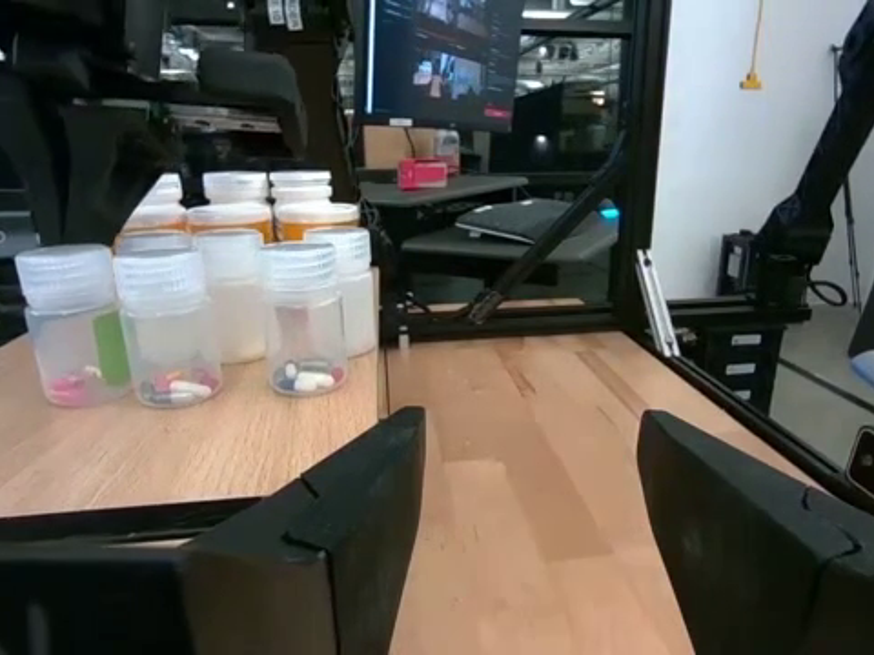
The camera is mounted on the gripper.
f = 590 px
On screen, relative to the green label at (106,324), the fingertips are lower.
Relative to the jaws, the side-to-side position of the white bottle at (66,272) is 16.8 cm left.
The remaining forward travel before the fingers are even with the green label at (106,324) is 12.3 cm.
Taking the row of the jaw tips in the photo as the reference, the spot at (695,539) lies below it.
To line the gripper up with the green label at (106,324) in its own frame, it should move 16.0 cm left and 2.1 cm down.
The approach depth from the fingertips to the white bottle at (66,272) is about 11.9 cm.
